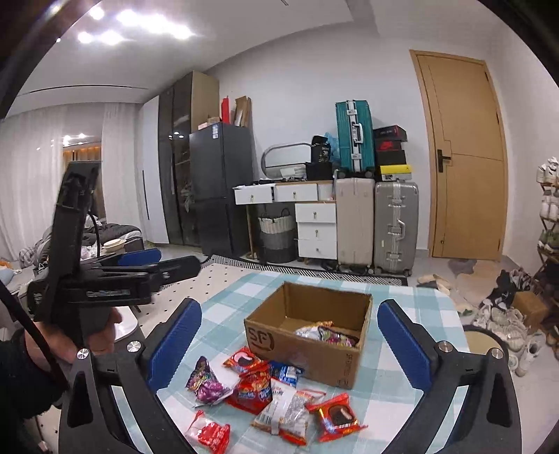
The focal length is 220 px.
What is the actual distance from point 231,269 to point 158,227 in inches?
68.61

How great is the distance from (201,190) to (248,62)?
1.853m

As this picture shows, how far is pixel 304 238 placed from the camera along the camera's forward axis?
1.893 m

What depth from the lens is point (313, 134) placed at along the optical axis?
2.037m

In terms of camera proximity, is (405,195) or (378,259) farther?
(378,259)

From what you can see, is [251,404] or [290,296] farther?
[290,296]

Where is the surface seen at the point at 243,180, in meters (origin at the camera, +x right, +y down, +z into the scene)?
(-0.515, -0.681, 2.280)

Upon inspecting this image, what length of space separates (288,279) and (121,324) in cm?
67.5

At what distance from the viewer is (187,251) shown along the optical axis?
2624mm

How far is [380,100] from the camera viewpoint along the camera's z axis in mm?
1638

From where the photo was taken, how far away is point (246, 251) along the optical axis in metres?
2.375

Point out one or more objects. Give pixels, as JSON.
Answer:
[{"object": "cardboard box", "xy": [307, 335]}]

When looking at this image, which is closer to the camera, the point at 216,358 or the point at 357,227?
the point at 216,358

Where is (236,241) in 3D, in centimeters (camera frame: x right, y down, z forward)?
(-57.7, -0.5, 226.1)

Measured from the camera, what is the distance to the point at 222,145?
6.403 ft

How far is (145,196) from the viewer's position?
2.772 metres

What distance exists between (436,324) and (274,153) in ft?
7.383

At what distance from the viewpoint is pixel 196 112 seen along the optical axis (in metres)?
2.093
